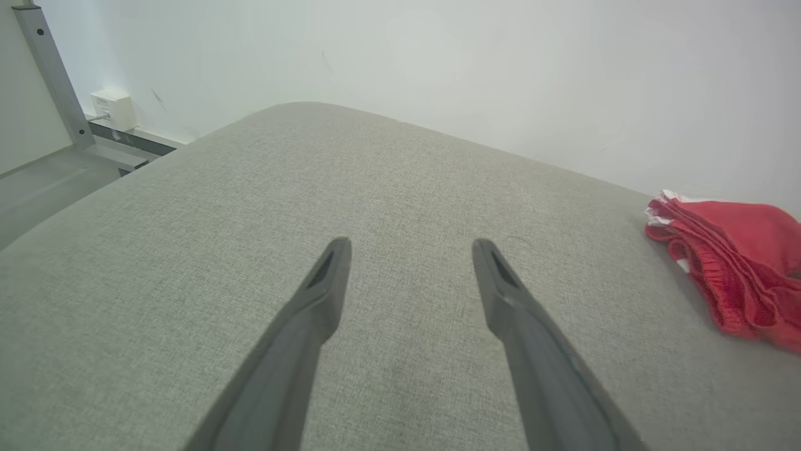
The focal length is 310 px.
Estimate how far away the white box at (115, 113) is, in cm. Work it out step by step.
True size ~ 10.5 cm
Edge pixels: (108, 89), (120, 129)
Apparent size = sqrt((120 - 108)**2 + (129 - 89)**2) = 42 px
Distance from the camera = focal length * true size / apparent size = 310 * 10.5 / 42 = 77.5 cm
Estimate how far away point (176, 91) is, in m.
0.724
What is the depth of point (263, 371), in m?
0.061
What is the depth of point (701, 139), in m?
0.534
